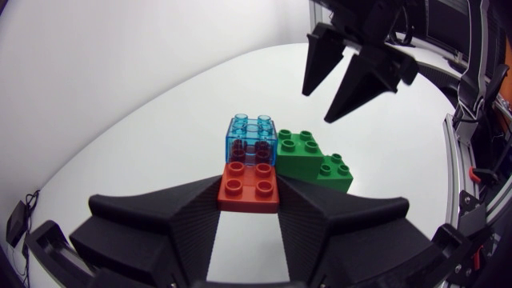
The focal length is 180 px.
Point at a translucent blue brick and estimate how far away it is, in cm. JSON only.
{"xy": [251, 136], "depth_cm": 11.1}
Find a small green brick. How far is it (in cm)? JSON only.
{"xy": [299, 160], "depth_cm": 11.1}
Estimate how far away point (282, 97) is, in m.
0.469
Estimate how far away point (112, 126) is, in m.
0.513
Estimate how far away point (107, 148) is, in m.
0.418
